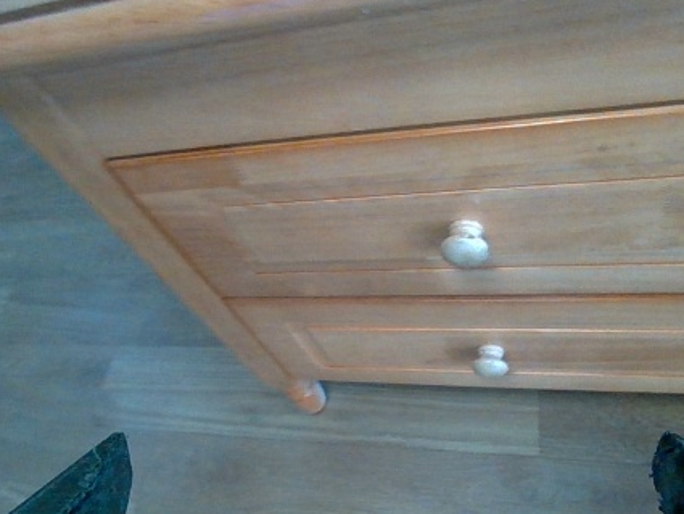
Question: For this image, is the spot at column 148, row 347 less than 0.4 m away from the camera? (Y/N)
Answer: N

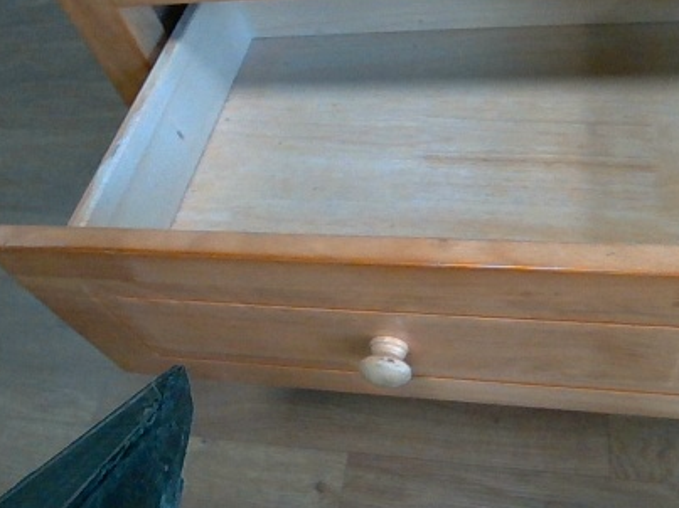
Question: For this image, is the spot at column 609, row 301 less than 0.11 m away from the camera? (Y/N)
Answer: N

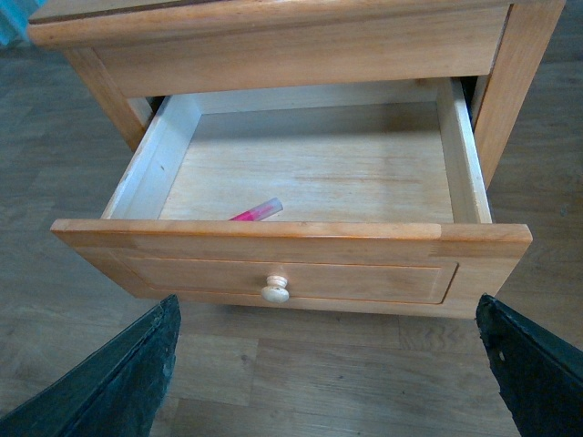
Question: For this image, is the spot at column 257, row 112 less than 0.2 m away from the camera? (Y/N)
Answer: N

